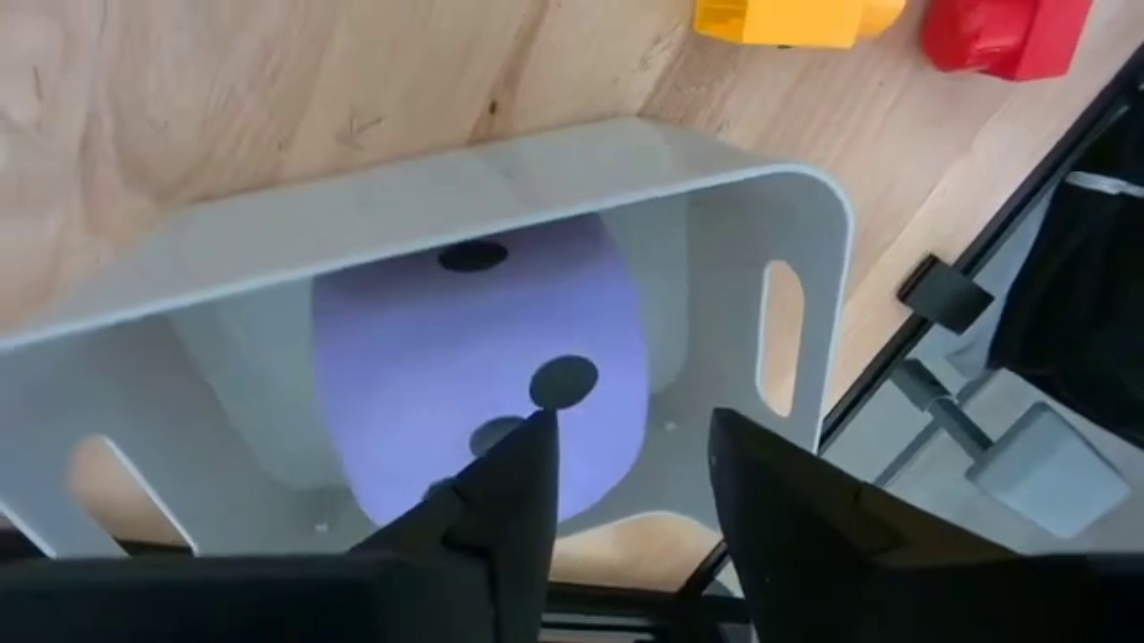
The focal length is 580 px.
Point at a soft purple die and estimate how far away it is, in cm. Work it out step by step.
Location: (474, 331)
Opposite edges: (324, 421), (646, 351)
Apparent span = √((646 − 324)² + (421 − 351)²) = 330 px
Real span ≈ 7.9 cm
Depth = focal length × real span / apparent span = 580 × 7.9 / 330 = 13.9 cm
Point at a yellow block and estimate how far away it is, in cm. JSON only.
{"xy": [819, 29], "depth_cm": 16.3}
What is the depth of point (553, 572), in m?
0.329
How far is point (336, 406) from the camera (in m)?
0.133
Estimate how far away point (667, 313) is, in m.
0.245
